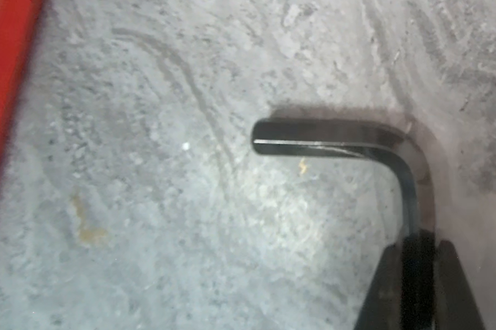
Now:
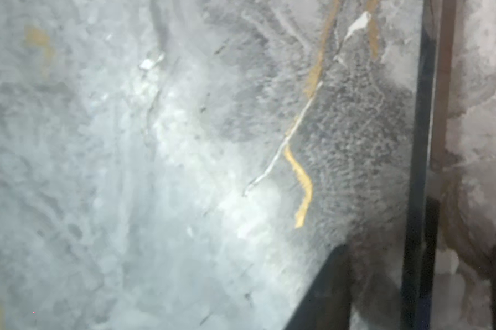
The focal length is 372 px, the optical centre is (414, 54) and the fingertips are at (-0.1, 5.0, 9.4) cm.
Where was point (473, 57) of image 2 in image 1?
out of view
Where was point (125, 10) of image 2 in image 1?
[367, 91]
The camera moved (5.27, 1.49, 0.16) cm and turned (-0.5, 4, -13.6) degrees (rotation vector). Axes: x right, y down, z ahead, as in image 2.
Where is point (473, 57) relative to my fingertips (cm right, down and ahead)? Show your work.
Same point in image 1: out of view, so can't triangulate
Depth ≈ 9.6 cm
Right of the camera = (x - centre x) × depth / focal length = (473 - 414) × 9.6 / 372 = 1.5 cm
Down from the camera = (y - centre y) × depth / focal length = (57 - 54) × 9.6 / 372 = 0.1 cm
Offset = (right, down, depth) - fingertips = (1.5, 0.1, 9.6) - (-0.1, 5.0, 9.4) = (1.6, -4.9, 0.2) cm
Between the fingers? no
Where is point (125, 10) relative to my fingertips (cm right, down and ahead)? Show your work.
Same point in image 1: (367, 91)
Lens distortion: small
Without the rotation = (367, 91) rotated by (0.5, -4, 13.6) degrees = (333, 73)
Shift in x = 333 - 125 = 208 px
Pixels from centre = 333 - 414 = -81 px
Depth = (focal length × move right - pixels from centre × move ahead) / shift = (372 × 5.27 - (-81) × 0.16) / 208 = (1960.44 - (-12.96)) / 208 = 1973.4 / 208 = 9.5 cm
Right of the camera = (x - centre x) × depth / focal length = (125 - 414) × 9.5 / 372 = -7.4 cm
Down from the camera = (y - centre y) × depth / focal length = (10 - 54) × 9.5 / 372 = -1.1 cm
Offset = (right, down, depth) - fingertips = (-7.4, -1.1, 9.5) - (-0.1, 5.0, 9.4) = (-7.3, -6.1, 0.1) cm
Between the fingers? no
